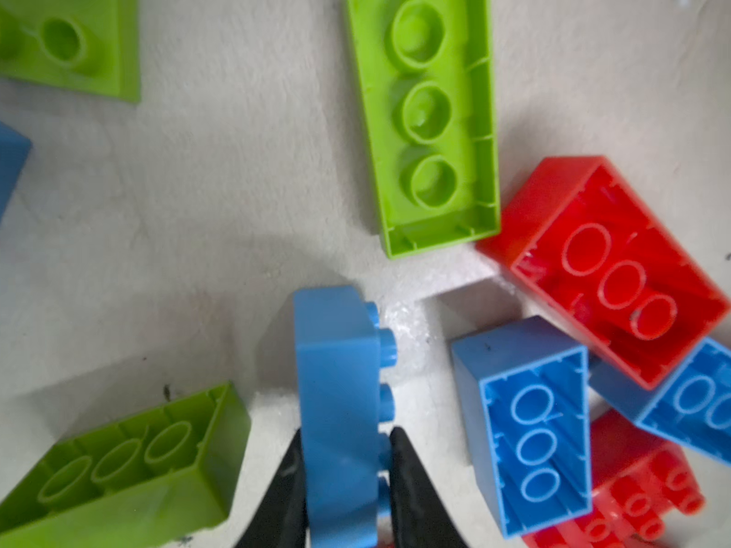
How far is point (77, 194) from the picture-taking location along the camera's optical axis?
79 millimetres

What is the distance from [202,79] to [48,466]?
0.395ft

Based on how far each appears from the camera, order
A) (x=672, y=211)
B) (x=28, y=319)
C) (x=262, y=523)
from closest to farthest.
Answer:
(x=262, y=523), (x=28, y=319), (x=672, y=211)

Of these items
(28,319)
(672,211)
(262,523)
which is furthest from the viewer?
(672,211)

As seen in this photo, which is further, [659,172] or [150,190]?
[659,172]

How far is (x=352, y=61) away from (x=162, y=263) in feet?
0.245

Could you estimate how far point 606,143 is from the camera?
97 millimetres

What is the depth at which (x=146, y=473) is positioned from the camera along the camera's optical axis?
83 mm

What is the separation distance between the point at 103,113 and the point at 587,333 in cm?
14.0

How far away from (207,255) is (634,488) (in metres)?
0.164

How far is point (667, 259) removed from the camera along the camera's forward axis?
0.286 ft

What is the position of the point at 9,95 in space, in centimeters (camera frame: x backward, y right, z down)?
(-7.0, -8.9, -4.2)

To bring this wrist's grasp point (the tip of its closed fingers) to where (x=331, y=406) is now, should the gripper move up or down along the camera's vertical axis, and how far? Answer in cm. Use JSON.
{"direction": "up", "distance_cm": 1.9}

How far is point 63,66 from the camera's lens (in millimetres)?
60

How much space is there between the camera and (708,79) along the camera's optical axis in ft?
0.314

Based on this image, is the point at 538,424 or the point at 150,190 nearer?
the point at 150,190

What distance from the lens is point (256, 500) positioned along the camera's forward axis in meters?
0.121

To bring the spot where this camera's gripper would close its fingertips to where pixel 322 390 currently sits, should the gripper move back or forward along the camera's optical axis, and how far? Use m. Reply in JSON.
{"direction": "back", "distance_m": 0.025}

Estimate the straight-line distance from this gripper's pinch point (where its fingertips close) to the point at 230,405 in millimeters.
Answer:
38

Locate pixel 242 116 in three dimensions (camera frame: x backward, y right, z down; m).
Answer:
(-0.079, -0.033, -0.040)

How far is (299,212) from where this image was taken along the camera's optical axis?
0.292ft

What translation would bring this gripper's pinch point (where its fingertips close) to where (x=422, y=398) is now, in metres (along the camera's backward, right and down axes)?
(-0.022, 0.027, -0.005)

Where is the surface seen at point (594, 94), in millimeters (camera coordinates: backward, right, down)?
(-92, 67, -49)

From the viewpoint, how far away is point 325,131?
0.274ft

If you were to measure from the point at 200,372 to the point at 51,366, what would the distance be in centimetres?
4.5

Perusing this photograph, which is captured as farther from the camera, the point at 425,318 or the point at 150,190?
the point at 425,318
